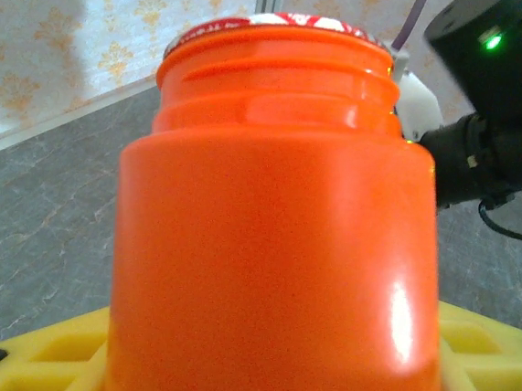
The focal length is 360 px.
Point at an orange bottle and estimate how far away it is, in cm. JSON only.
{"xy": [275, 261], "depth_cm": 4.8}
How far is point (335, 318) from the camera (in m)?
0.049
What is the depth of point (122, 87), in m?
0.565
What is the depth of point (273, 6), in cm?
72.6
